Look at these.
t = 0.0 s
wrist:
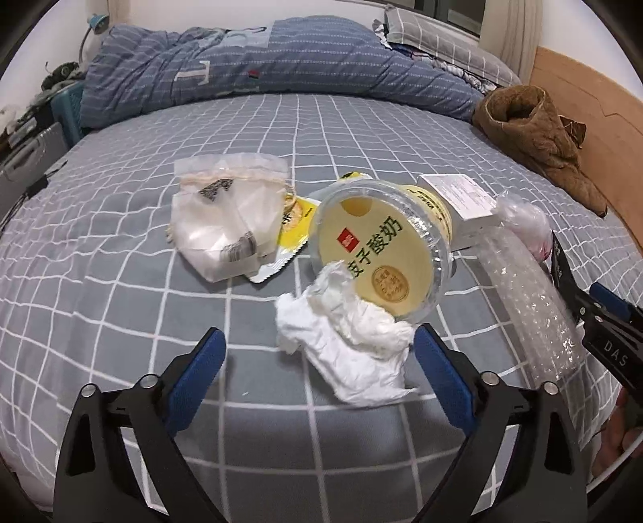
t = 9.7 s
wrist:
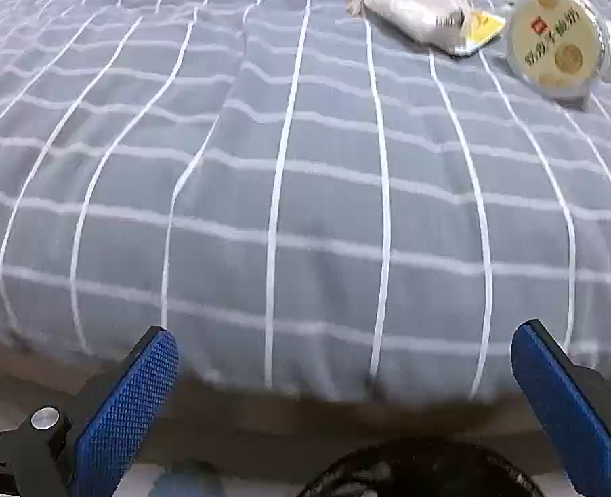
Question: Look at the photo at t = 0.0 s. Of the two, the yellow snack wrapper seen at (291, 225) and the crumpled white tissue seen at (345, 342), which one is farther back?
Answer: the yellow snack wrapper

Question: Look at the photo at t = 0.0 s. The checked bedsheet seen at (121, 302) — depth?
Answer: 5.4 in

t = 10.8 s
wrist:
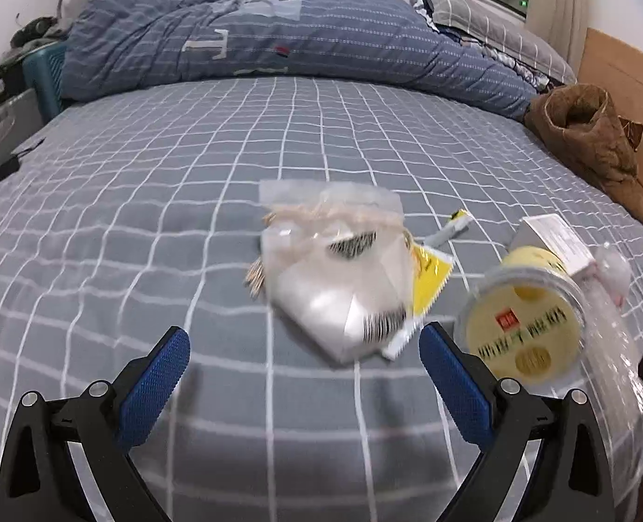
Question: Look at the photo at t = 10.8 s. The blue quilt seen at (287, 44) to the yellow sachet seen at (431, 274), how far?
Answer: 26.3 in

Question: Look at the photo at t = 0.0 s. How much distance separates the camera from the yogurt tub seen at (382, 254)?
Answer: 4.9 in

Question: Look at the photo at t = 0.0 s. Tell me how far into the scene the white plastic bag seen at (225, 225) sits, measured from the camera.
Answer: 6.0 in

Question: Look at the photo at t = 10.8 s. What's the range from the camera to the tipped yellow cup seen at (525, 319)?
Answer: 4.8 in

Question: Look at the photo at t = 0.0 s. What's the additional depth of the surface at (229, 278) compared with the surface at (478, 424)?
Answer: 4.8 in

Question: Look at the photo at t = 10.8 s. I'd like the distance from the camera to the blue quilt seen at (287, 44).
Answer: 21.8 in

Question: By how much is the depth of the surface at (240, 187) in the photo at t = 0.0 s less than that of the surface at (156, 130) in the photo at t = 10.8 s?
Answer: 8.4 in

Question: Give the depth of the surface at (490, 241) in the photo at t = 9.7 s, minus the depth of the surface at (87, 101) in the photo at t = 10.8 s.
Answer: -13.7 in

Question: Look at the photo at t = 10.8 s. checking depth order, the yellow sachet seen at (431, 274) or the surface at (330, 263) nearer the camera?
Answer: the surface at (330, 263)

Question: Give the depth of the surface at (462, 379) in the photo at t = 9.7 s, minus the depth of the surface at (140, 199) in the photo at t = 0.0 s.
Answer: -2.0 in

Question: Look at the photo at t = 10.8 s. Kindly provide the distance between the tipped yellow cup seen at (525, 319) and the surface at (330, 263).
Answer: 4.4 in

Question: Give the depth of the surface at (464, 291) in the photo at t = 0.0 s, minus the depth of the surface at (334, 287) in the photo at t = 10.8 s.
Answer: 1.0 in

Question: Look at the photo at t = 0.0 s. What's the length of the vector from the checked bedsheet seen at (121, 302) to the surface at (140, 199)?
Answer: 5.9 in

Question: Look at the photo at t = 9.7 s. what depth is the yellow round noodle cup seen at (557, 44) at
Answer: 9.3 in

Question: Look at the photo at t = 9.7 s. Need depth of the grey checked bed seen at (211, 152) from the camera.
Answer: 7.7 in

